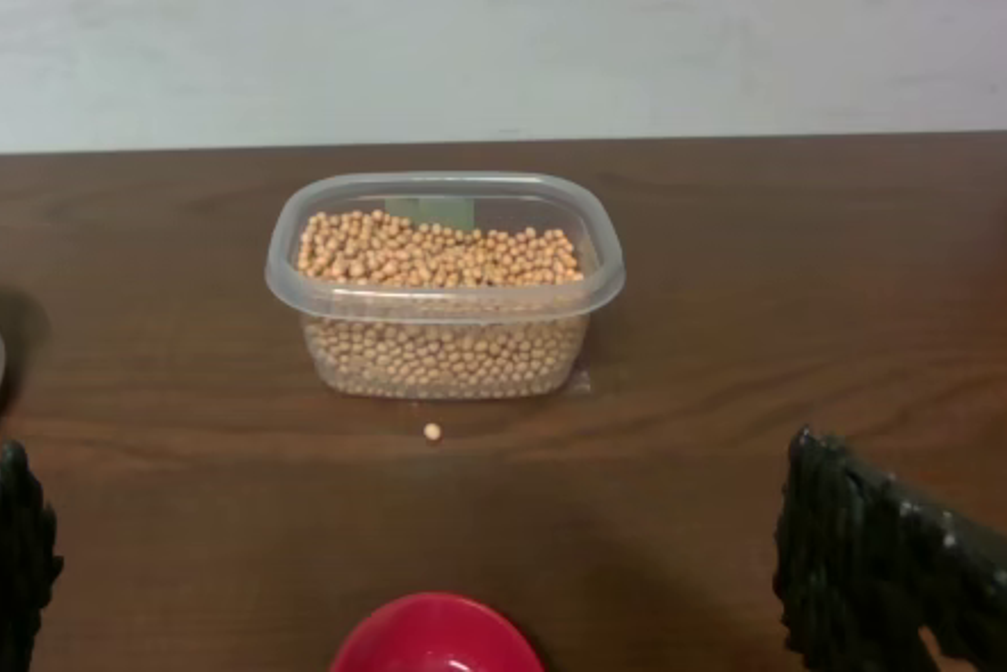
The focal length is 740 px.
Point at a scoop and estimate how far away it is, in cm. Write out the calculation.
Pixel: (436, 634)
Edge pixels: (351, 632), (518, 632)
Size in the image = 518 - 351 = 167 px
Physical size ~ 4.9 cm
Depth = focal length * physical size / size in the image = 740 * 4.9 / 167 = 21.7 cm
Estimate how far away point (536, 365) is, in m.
0.335
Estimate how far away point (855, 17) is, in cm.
58.5
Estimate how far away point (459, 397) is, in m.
0.346
